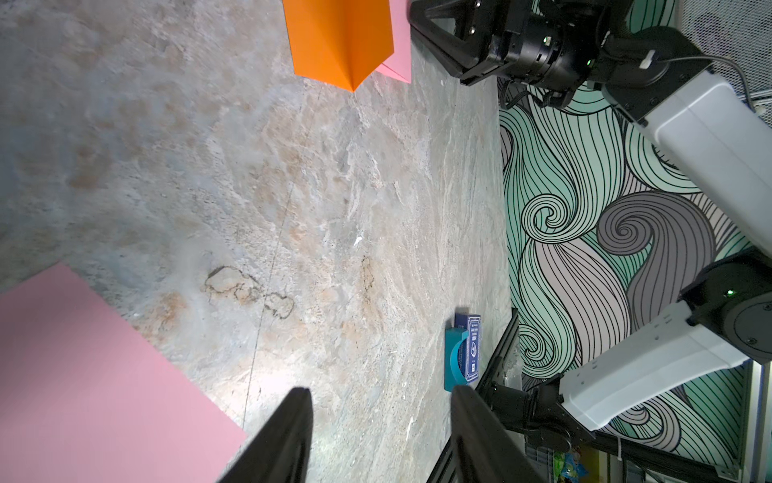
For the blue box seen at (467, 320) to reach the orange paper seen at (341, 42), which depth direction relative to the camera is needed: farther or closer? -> Closer
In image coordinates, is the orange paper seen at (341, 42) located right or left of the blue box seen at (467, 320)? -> Left
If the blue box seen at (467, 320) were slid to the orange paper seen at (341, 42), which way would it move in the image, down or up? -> Up
